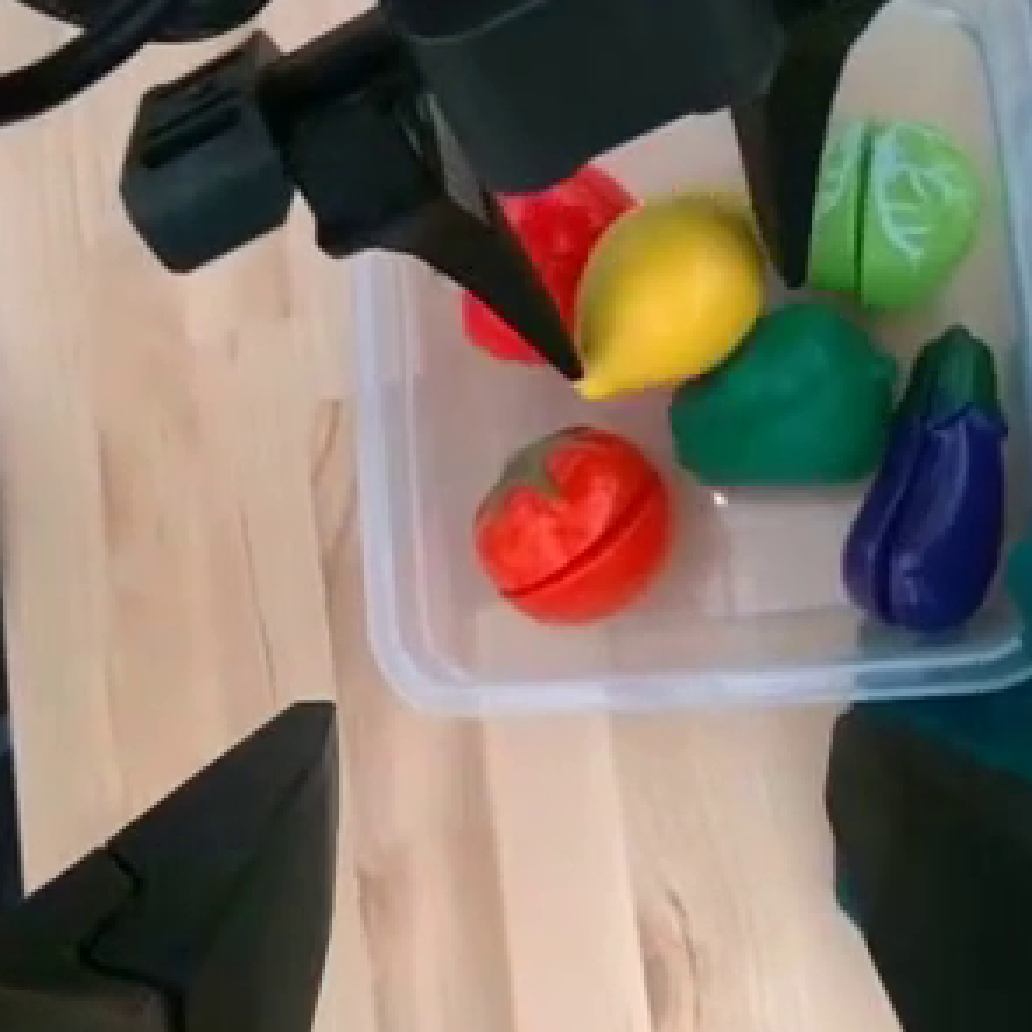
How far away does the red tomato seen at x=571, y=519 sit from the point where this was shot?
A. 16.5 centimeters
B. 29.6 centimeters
B

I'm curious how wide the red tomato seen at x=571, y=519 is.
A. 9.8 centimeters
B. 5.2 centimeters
B

